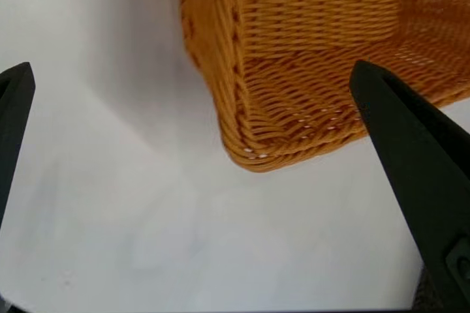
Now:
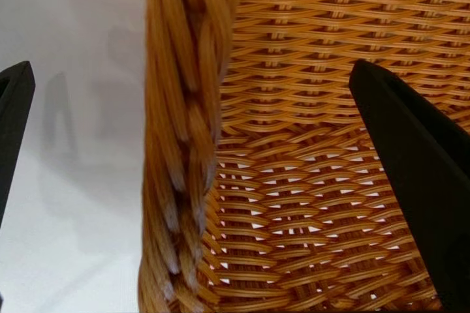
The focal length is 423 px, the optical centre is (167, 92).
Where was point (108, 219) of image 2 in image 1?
[145, 153]
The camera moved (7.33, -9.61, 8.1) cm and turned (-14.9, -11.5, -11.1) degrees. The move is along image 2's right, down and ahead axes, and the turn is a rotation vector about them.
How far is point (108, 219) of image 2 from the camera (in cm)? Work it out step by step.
Same point in image 1: (145, 153)
Lens distortion: small
Without the rotation = (145, 153) rotated by (14.9, 11.5, 11.1) degrees = (230, 46)
Parallax in y = 46 - 219 = -173 px
Pixels from centre = 46 - 92 = -46 px
Depth = (focal length × move down - pixels from centre × move ahead) / parallax = (423 × (-9.61) - (-46) × 8.1) / (-173) = (-4065.03 - (-372.6)) / (-173) = -3692.43 / (-173) = 21.3 cm
